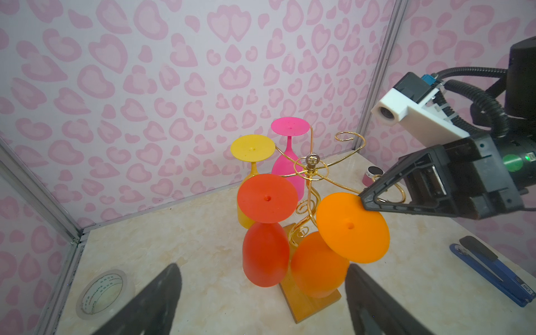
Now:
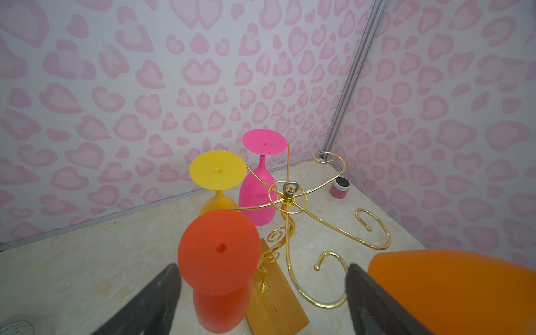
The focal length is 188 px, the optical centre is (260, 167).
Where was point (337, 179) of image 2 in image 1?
[370, 168]
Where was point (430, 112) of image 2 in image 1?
hidden
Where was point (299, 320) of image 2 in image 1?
[331, 294]
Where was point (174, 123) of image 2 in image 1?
[214, 123]
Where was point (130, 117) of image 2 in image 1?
[181, 121]
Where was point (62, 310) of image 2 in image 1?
[138, 271]
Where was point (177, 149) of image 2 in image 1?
[217, 146]
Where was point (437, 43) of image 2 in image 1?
[474, 14]
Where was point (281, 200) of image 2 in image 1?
[305, 171]
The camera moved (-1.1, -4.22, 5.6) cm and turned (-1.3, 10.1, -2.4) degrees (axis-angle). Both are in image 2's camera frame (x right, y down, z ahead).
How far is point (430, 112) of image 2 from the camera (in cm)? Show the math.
Same point in image 1: hidden, so can't triangulate
Estimated depth ≈ 59.6 cm
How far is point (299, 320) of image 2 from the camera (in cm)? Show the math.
Same point in image 1: (331, 294)
Lens distortion: small, but non-square pixels can throw off triangulation
Estimated depth ≈ 41.1 cm
